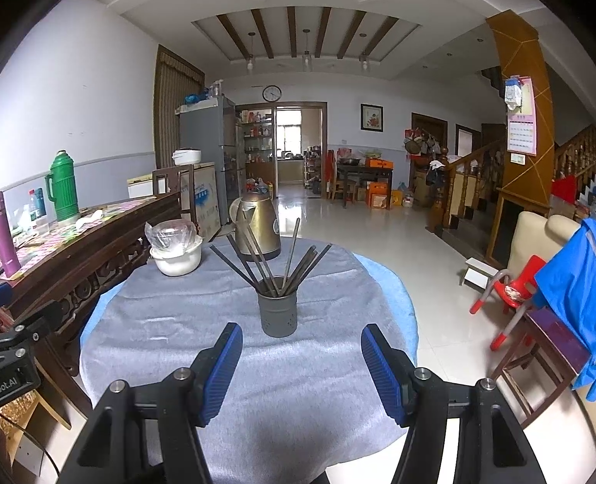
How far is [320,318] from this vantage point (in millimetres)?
497

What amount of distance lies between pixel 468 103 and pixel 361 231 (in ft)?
15.257

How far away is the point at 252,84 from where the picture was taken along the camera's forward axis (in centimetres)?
392.3

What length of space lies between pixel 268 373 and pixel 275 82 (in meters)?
4.956

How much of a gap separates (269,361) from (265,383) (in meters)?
0.050

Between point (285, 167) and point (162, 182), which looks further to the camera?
point (285, 167)

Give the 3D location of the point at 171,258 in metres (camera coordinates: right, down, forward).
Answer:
(-0.375, 0.043, 0.635)

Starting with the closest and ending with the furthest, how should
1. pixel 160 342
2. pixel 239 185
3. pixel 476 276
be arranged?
pixel 160 342, pixel 476 276, pixel 239 185

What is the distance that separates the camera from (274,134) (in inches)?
174.33

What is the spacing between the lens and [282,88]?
157.54 inches

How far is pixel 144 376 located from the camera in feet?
1.052

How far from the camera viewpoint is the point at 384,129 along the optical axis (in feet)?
14.101

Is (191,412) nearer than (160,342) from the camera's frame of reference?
Yes

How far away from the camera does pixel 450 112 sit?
4.003 m

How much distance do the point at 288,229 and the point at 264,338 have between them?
8.379 feet

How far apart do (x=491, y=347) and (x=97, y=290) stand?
191.5cm

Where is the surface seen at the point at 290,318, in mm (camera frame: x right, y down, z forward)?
(-14, 146, 437)

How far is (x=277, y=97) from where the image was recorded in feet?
13.362

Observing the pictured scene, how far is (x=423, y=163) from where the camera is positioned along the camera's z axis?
14.632 ft

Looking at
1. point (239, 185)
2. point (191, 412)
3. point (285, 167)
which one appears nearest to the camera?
point (191, 412)

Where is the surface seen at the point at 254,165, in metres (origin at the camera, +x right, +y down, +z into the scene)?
(-0.862, -1.553, 4.577)

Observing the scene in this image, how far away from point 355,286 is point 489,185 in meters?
3.407

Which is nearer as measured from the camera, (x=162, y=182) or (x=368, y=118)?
(x=162, y=182)
